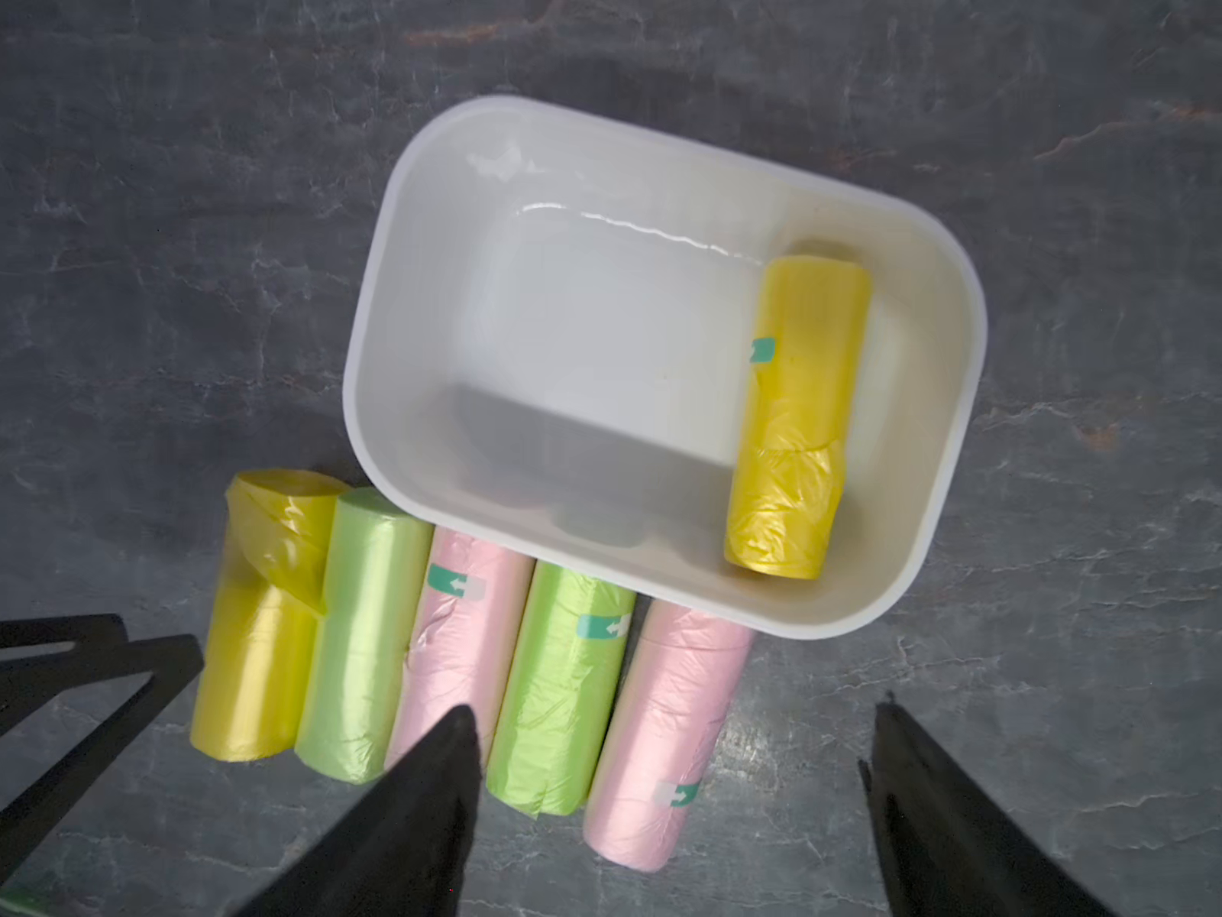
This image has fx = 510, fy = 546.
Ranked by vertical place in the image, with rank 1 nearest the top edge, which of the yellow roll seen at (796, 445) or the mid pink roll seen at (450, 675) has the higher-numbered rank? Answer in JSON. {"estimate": "the mid pink roll"}
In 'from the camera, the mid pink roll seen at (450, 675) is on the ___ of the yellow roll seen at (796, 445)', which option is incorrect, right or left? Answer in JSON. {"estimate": "right"}
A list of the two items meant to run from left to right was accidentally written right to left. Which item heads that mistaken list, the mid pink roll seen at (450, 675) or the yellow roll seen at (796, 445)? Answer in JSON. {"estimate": "the yellow roll"}
